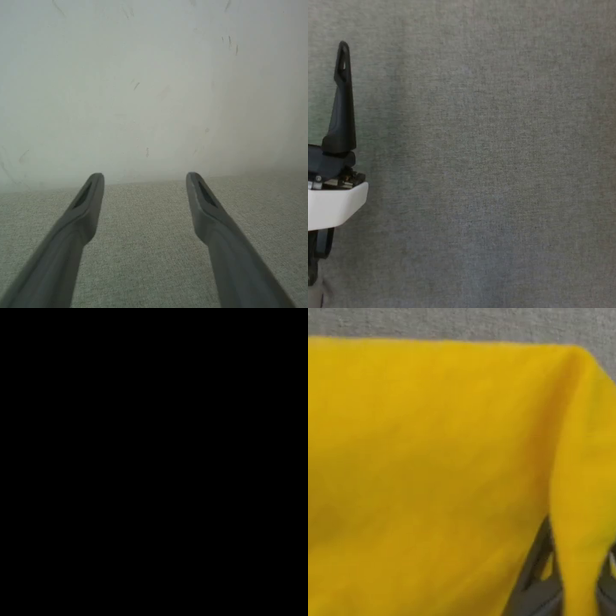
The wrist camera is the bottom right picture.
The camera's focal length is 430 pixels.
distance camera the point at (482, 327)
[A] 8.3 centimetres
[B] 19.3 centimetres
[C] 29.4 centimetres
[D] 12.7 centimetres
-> [B]
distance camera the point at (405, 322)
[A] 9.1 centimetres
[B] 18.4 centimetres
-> [B]
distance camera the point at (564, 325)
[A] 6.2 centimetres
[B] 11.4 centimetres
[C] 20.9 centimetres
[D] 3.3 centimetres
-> [C]
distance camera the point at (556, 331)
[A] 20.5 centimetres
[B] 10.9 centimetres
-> [A]
